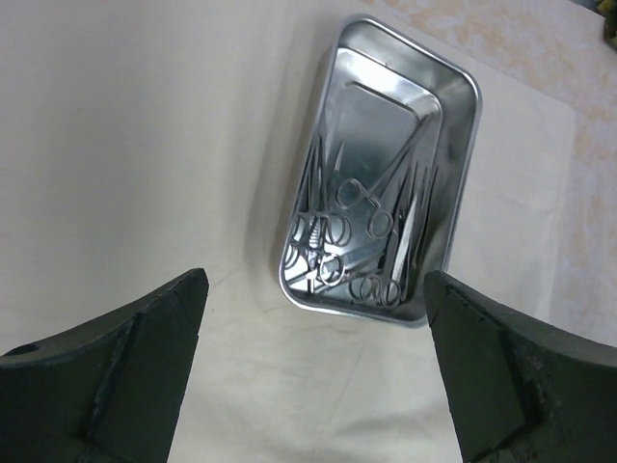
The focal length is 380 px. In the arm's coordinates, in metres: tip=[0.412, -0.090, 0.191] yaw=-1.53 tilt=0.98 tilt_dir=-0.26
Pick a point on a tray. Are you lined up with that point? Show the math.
Tray: pixel (373, 221)
Spot straight below the gripper: (235, 264)
Offset right in the image ≈ 0.130 m
Offset up in the image ≈ 0.040 m
Image right, in the arm's axes = (cos(yaw), sin(yaw)) = (cos(-1.53), sin(-1.53)) = (0.041, -0.999)
Image up, in the arm's axes = (-sin(yaw), cos(yaw)) = (0.999, 0.041)
Move = offset right · image right + offset up · image up = 0.130 · (0.041, -0.999) + 0.040 · (0.999, 0.041) = (0.045, -0.128) m
Goal = tip + move = (0.412, -0.090) + (0.045, -0.128) = (0.457, -0.218) m
Length of the move = √(0.045² + (-0.128)²) = 0.136 m
Lined up (within 0.02 m)? 0.136 ≥ 0.02, so no
